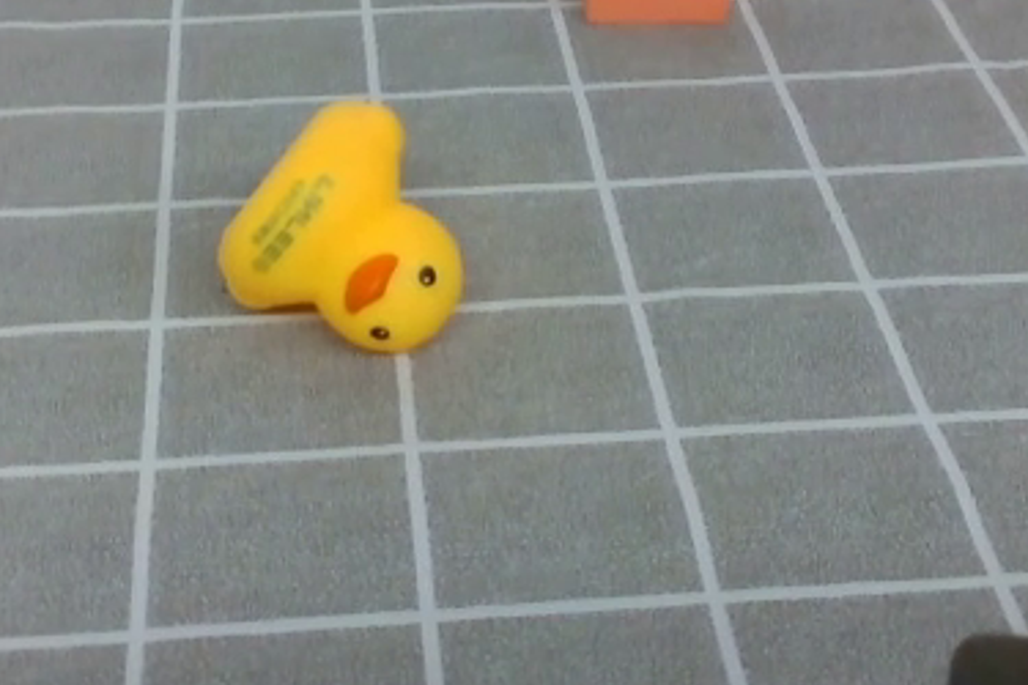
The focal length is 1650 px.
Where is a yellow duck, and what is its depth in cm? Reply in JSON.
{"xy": [327, 239], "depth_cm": 31.3}
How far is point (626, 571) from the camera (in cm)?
29.0
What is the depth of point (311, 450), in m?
0.312
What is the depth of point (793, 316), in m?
0.341
